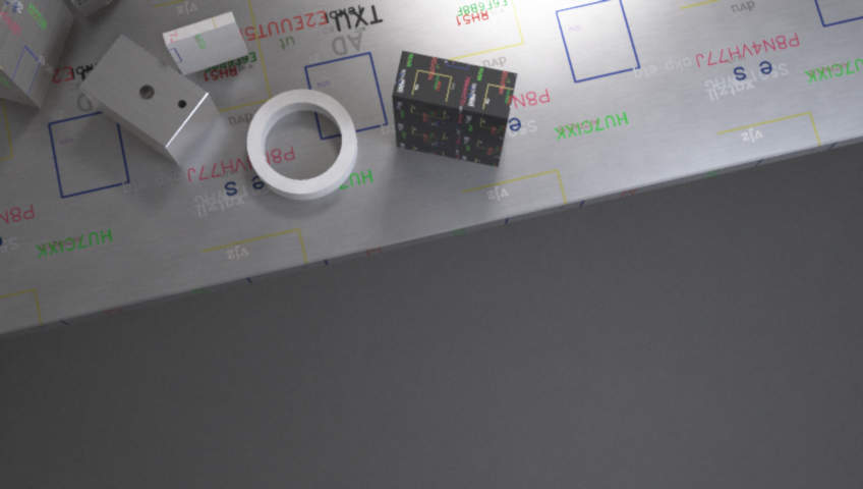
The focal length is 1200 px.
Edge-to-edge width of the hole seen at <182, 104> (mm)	8
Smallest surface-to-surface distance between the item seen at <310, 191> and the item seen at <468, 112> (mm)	37
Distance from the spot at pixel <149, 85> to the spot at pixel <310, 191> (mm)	175
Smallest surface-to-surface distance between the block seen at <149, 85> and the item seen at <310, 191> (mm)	38
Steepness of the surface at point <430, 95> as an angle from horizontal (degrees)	0
